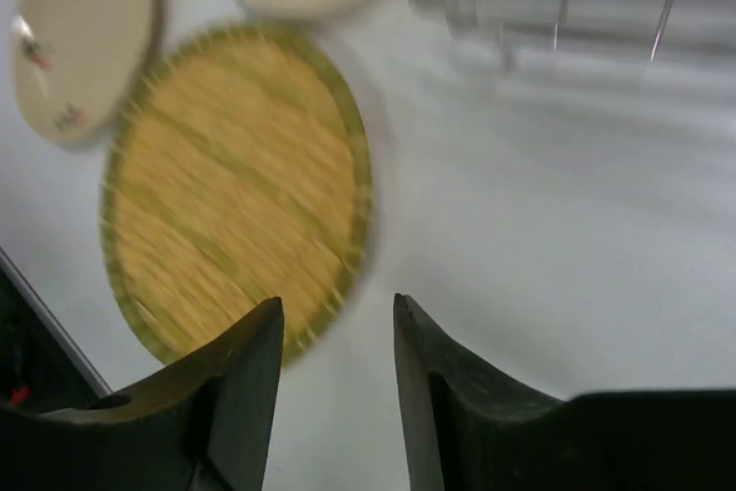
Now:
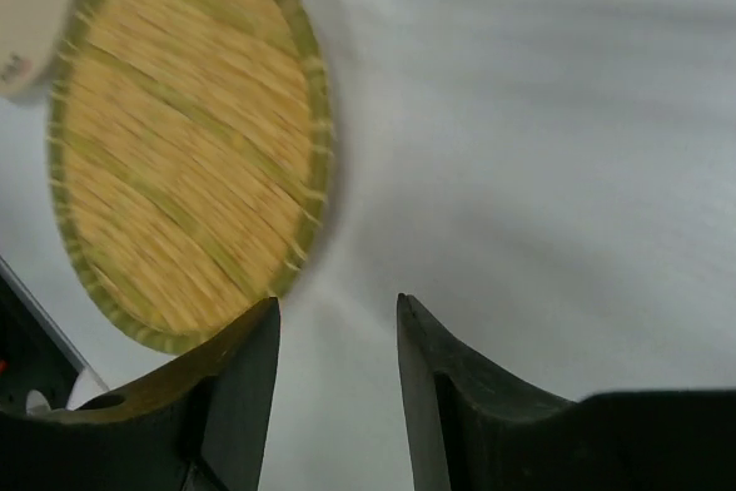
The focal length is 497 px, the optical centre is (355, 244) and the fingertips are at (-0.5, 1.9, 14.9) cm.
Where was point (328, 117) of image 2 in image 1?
[370, 184]
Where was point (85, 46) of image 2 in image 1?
[148, 108]
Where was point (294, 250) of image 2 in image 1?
[333, 295]
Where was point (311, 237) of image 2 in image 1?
[348, 285]
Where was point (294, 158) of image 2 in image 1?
[336, 217]
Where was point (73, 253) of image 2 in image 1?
[117, 288]
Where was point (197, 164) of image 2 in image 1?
[242, 216]
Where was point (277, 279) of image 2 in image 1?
[314, 320]
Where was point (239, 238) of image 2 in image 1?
[279, 283]
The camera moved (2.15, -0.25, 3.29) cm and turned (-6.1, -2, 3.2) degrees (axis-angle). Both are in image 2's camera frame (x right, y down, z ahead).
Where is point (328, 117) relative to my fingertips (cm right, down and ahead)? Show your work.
Match in image 1: (370, 184)
Lens distortion: small
Without the rotation = (370, 184) rotated by (6.1, 2, -3.2) degrees = (383, 128)
Disparity in x = 383 - 328 = 55 px
Pixels from centre = 383 - 355 = 28 px
Depth = (focal length * move right - pixels from centre * move ahead) / disparity = (497 * 2.15 - 28 * 3.29) / 55 = (1068.55 - 92.12) / 55 = 976.43 / 55 = 17.8 cm
Right of the camera = (x - centre x) * depth / focal length = (328 - 355) * 17.8 / 497 = -1.0 cm
Down from the camera = (y - centre y) * depth / focal length = (117 - 244) * 17.8 / 497 = -4.5 cm
Offset = (right, down, depth) - fingertips = (-1.0, -4.5, 17.8) - (-0.5, 1.9, 14.9) = (-0.5, -6.4, 2.9) cm
Between the fingers? no
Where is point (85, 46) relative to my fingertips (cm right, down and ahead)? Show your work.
Match in image 1: (148, 108)
Lens distortion: small
Without the rotation = (148, 108) rotated by (6.1, 2, -3.2) degrees = (153, 63)
Disparity in x = 153 - 85 = 68 px
Pixels from centre = 153 - 355 = -202 px
Depth = (focal length * move right - pixels from centre * move ahead) / disparity = (497 * 2.15 - (-202) * 3.29) / 68 = (1068.55 - (-664.58)) / 68 = 1733.13 / 68 = 25.5 cm
Right of the camera: about -14.0 cm
Down from the camera: about -10.3 cm
Offset = (right, down, depth) - fingertips = (-14.0, -10.3, 25.5) - (-0.5, 1.9, 14.9) = (-13.5, -12.2, 10.6) cm
Between the fingers? no
